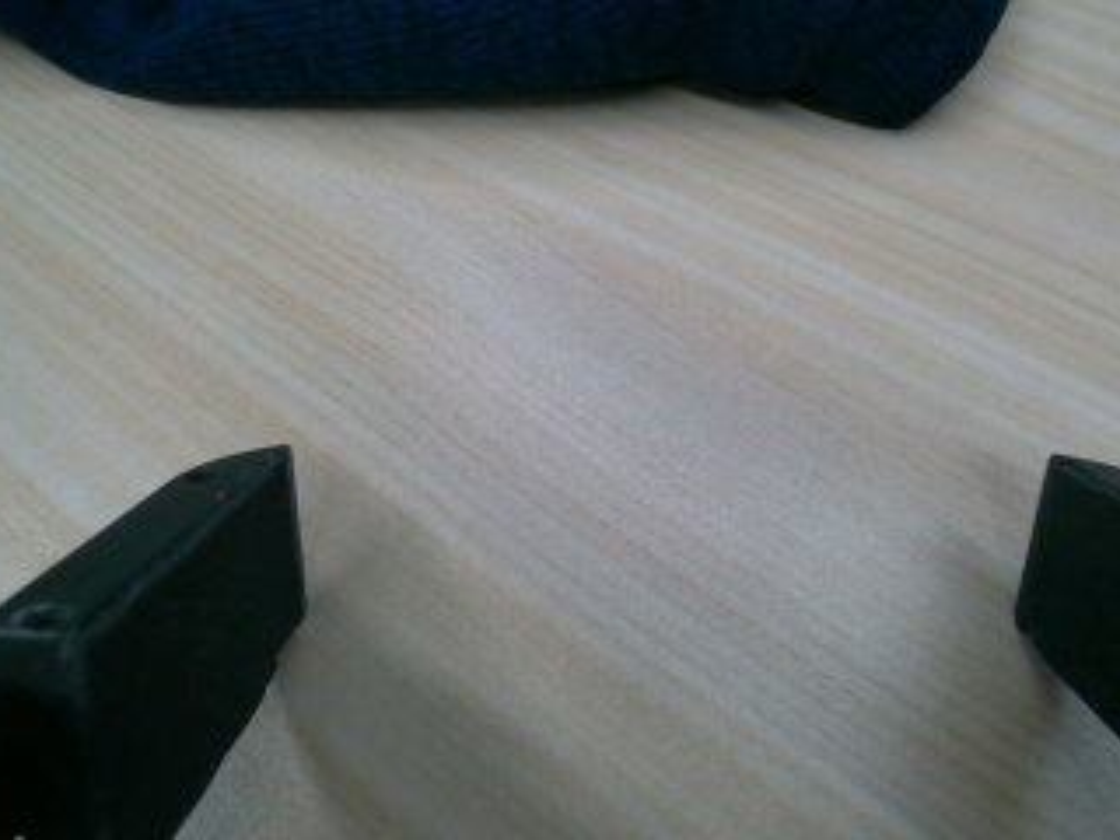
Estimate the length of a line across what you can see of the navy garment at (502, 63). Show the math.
Physical size ~ 16.7 cm
Edge pixels: (61, 63), (971, 63)
Size in the image = 971 - 61 = 910 px
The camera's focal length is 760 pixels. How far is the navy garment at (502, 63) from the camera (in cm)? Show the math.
Depth = focal length * physical size / size in the image = 760 * 16.7 / 910 = 13.9 cm
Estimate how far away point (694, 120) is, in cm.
13.8
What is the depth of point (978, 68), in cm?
14.3
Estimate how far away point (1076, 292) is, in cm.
12.1
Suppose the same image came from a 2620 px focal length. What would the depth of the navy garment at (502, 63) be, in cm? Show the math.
Depth = focal length * physical size / size in the image = 2620 * 16.7 / 910 = 48.1 cm
